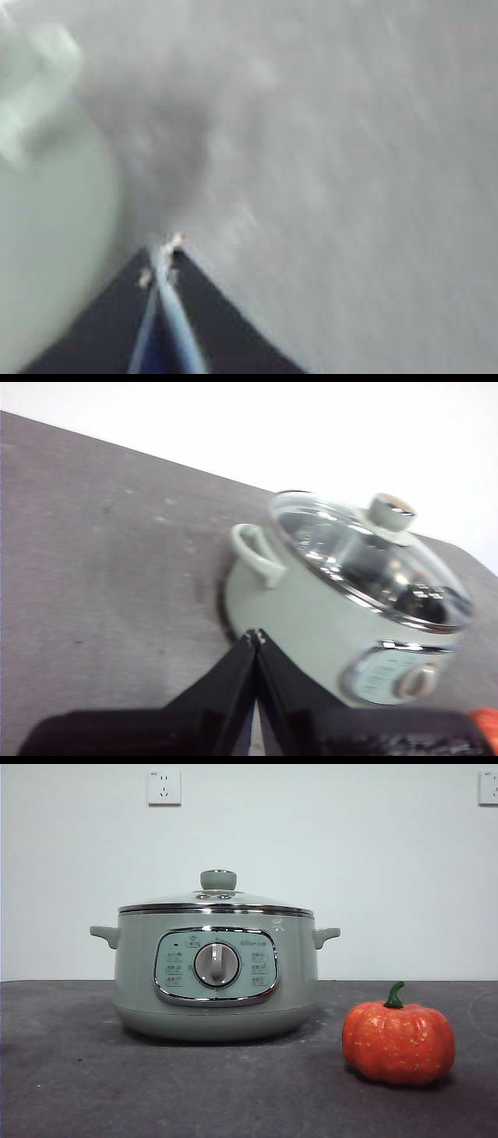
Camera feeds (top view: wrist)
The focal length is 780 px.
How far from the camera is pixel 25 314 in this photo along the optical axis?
35.5 cm

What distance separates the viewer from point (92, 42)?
686 millimetres

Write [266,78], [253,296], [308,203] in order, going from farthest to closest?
[266,78]
[308,203]
[253,296]

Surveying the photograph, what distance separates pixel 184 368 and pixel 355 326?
0.818 feet

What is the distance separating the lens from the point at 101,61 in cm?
64.7

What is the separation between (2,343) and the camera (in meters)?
0.349

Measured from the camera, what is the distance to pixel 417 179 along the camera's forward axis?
0.388 metres

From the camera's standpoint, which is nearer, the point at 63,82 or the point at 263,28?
the point at 63,82

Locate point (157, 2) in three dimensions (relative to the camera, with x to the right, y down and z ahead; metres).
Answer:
(-0.082, -0.166, 0.688)

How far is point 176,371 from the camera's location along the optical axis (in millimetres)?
104

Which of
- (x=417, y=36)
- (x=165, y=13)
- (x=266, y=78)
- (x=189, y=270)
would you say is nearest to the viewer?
(x=189, y=270)

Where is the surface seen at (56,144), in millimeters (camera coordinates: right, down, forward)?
(-94, -20, 376)

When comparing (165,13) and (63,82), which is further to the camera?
(165,13)

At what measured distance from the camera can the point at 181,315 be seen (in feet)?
0.343

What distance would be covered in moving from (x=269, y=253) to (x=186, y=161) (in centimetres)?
11.3

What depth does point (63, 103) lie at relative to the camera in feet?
1.122

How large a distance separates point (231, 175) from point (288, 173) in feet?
0.123

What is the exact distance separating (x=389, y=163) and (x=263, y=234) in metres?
0.073

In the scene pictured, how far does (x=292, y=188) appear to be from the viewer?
1.385 feet

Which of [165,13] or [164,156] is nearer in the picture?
[164,156]

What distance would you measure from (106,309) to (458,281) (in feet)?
0.832

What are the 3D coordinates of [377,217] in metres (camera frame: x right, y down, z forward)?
(0.060, 0.014, 0.381)

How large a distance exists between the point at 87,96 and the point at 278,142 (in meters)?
0.216
